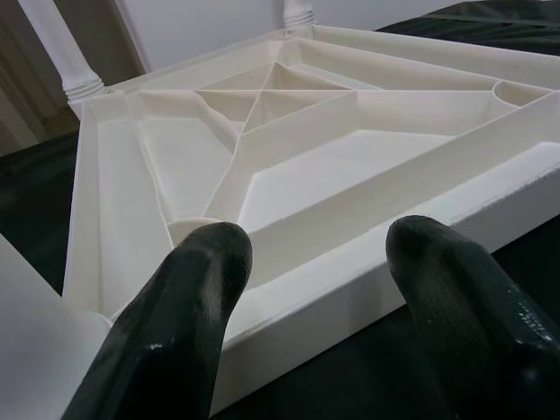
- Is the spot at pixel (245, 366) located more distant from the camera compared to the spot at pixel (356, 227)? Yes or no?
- No.
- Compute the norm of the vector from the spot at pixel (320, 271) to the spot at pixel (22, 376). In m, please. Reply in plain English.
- Around 0.101 m, point to point.
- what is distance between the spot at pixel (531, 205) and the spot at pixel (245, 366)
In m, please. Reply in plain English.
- Just about 0.127 m.
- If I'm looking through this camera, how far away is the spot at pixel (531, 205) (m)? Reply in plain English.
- It's about 0.144 m away.
